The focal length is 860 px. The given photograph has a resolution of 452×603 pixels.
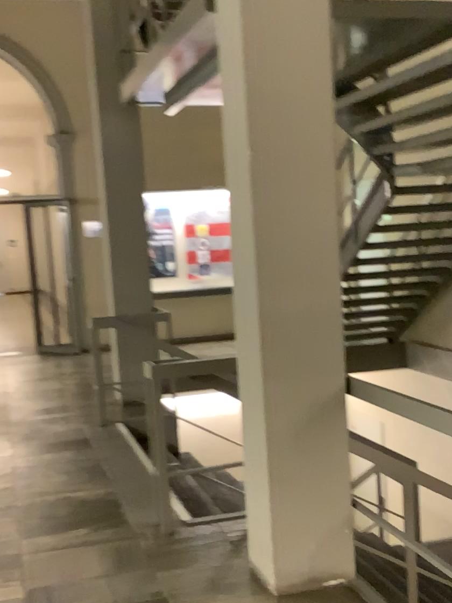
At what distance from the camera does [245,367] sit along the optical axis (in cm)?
362

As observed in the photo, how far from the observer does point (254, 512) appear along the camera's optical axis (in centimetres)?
367

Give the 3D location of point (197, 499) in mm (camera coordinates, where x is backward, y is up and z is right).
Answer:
(-4674, -1084, -155)

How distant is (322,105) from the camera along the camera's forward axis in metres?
3.53

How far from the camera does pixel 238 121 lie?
11.4 ft

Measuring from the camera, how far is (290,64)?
11.5 ft

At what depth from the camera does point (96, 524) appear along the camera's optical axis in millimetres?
4648

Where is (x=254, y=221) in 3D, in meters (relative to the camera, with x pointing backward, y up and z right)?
(-3.59, 0.33, 0.12)

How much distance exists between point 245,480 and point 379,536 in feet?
2.01

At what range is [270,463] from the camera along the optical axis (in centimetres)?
361

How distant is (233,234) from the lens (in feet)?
11.5

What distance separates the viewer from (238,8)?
343 centimetres

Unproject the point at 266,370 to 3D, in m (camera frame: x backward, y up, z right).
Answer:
(-3.63, -0.29, 0.17)
